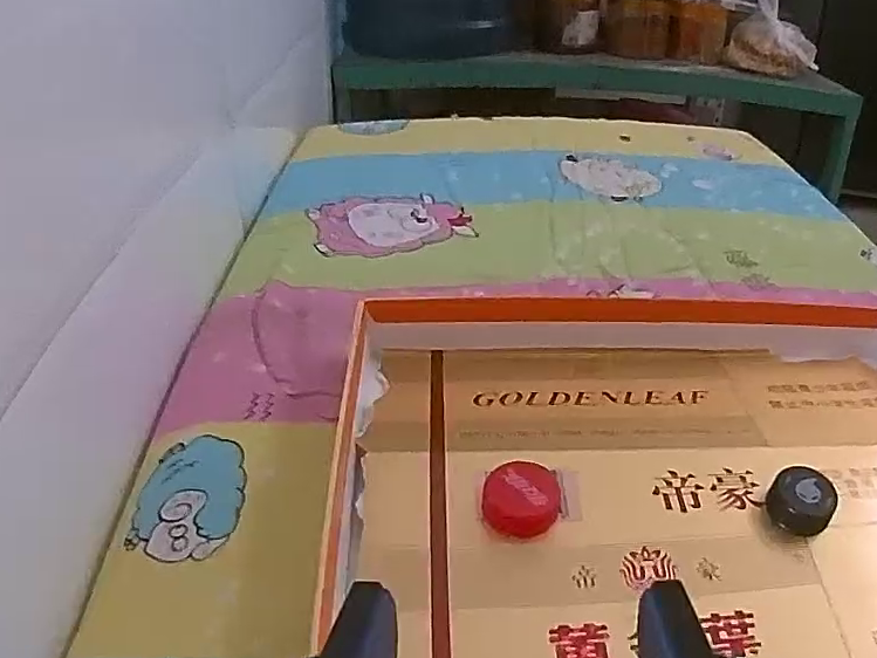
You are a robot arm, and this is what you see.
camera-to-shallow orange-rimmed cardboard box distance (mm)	235
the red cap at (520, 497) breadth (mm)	30
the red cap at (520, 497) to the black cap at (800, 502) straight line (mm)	114
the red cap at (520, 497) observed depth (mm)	269
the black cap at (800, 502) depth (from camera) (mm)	277
